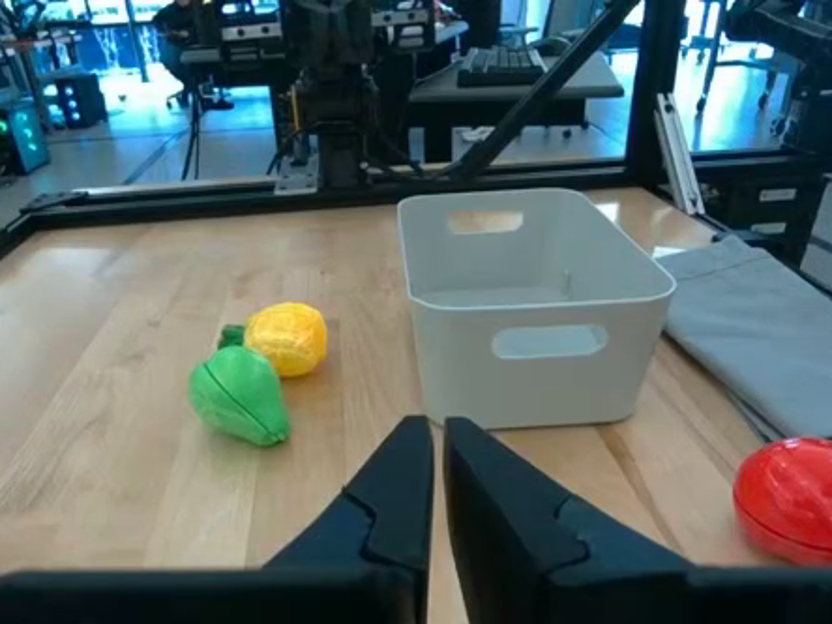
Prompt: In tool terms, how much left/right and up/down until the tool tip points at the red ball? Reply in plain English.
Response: That's 15.9 centimeters right and 8.1 centimeters down.

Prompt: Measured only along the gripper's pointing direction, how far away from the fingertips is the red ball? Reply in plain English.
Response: About 10.9 centimeters.

